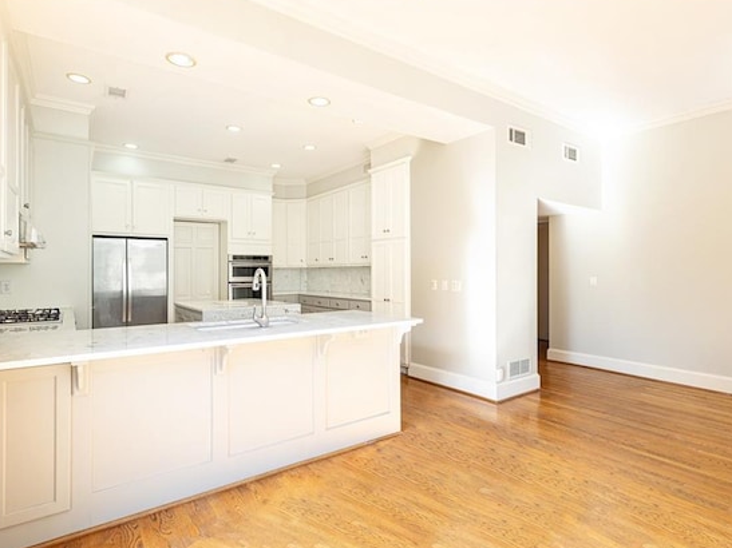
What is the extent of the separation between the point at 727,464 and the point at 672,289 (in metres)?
2.35

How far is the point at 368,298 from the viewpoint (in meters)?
5.78

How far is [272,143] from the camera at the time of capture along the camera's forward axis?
5237mm

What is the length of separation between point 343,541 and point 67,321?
2.66m

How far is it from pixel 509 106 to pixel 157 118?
346 cm

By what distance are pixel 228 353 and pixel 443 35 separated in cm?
253

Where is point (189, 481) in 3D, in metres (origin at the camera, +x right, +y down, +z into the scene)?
(-0.97, 1.14, 2.38)

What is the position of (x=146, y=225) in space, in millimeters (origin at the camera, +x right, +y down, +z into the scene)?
(-2775, -618, 5513)

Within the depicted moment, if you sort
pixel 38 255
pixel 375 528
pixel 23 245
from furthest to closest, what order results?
pixel 38 255, pixel 23 245, pixel 375 528

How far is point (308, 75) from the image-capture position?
2818mm

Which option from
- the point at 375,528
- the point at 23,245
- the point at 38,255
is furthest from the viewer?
the point at 38,255

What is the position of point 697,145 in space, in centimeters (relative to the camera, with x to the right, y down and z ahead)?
(343, -133, 439)

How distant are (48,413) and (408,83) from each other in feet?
9.82

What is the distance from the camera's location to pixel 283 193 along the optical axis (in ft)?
23.7

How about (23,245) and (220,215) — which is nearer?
(23,245)

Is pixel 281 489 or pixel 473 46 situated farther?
pixel 473 46

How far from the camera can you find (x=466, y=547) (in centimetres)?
195

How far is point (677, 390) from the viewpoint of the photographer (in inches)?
171

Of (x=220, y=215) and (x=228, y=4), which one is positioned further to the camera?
(x=220, y=215)

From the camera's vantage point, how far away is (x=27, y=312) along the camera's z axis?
3514 millimetres

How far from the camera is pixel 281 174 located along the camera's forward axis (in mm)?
6818

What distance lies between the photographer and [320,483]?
256 centimetres

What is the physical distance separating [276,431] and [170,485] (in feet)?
2.08
